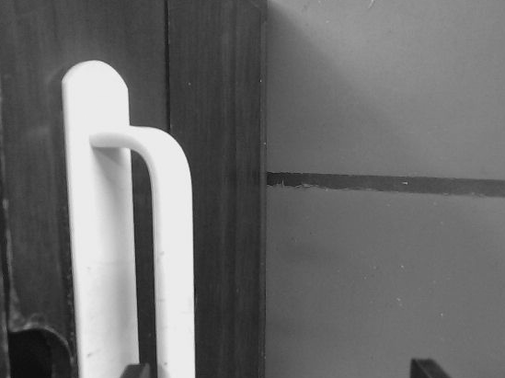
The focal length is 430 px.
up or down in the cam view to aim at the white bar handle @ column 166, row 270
up
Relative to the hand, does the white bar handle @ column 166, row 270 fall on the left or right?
left
